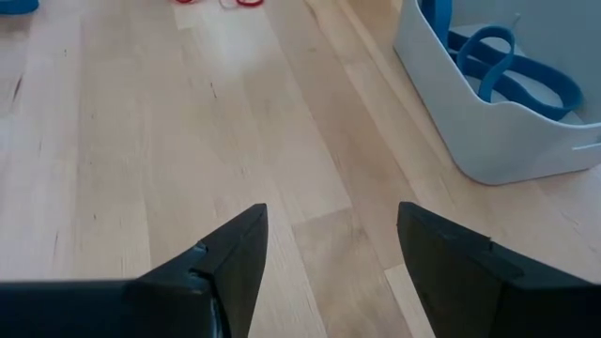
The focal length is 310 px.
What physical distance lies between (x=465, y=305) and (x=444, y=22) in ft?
0.884

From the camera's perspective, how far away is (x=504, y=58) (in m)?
0.253

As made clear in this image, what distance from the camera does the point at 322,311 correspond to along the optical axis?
184 millimetres

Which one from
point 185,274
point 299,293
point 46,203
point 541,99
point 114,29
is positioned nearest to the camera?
point 185,274

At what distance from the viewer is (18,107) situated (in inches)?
10.18

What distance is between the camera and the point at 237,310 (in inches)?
2.95

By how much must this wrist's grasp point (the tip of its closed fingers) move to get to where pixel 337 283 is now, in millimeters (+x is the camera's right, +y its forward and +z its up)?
(13, 84, -54)

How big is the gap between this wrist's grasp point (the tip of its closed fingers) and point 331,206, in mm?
111

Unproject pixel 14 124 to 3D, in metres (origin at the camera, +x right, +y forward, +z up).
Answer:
(-0.235, 0.249, 0.036)

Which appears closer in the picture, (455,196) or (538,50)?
(455,196)

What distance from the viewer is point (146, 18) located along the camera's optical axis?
1.064ft

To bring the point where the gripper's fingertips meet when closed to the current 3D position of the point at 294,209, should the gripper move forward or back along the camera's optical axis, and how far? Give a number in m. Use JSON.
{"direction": "forward", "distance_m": 0.108}

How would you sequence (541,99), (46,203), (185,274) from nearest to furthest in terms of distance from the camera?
(185,274), (46,203), (541,99)

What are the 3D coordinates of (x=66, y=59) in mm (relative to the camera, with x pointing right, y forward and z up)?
(-224, 290, 104)

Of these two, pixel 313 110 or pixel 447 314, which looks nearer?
pixel 447 314

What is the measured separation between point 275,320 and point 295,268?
3.3 centimetres

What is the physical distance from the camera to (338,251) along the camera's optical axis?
0.667ft

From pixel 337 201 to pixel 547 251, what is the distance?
14.6 centimetres

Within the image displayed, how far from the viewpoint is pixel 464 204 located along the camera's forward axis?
0.223 m

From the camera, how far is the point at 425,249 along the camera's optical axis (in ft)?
0.278

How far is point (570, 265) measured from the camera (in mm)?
202

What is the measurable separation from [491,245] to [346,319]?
0.133 meters

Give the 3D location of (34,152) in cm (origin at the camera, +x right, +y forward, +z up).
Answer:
(-20.7, 23.6, 1.2)

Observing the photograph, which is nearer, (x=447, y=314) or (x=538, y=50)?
(x=447, y=314)

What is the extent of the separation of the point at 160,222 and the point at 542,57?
36.4 centimetres

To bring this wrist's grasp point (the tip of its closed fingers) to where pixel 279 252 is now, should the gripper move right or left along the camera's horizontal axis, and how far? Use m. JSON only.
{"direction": "left", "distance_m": 0.024}

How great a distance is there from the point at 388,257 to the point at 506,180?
4.23 inches
